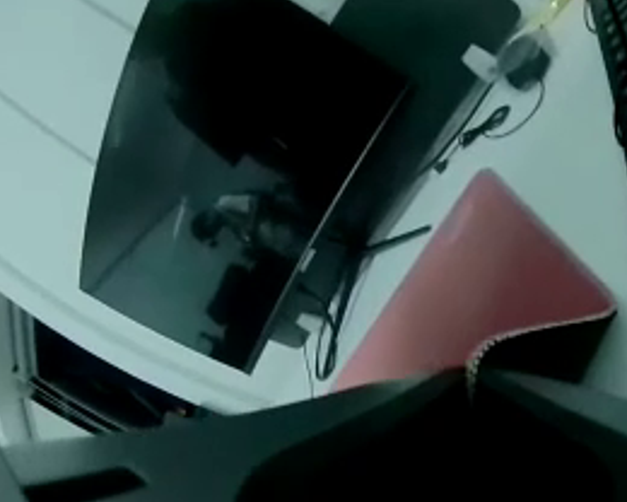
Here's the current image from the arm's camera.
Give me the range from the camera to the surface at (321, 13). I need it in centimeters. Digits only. 54.3
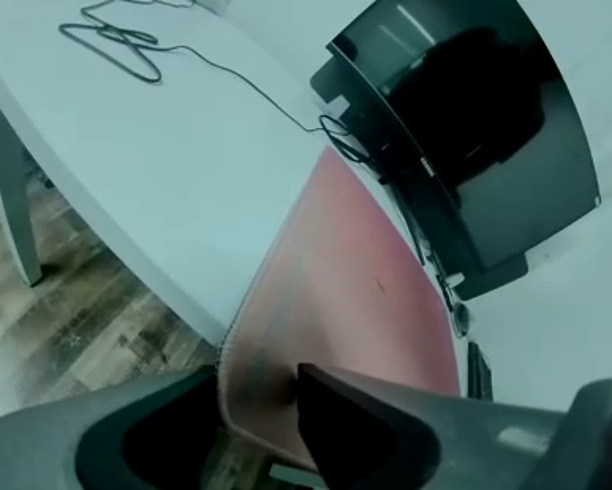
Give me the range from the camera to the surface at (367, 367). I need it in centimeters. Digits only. 16.6
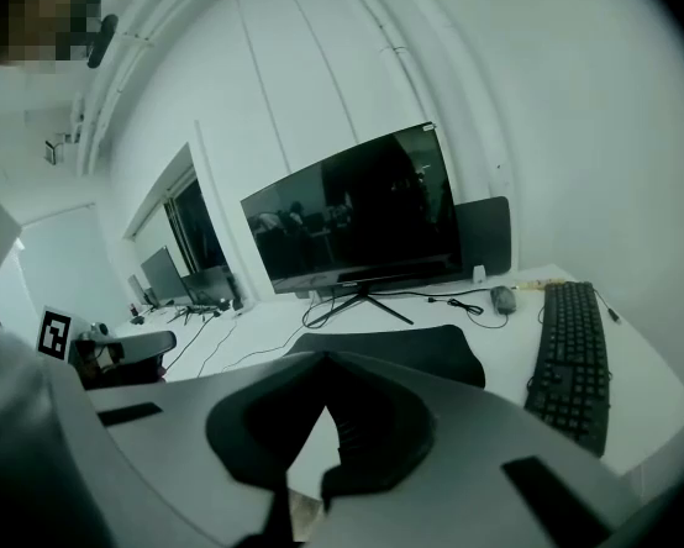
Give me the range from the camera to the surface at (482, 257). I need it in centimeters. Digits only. 51.8
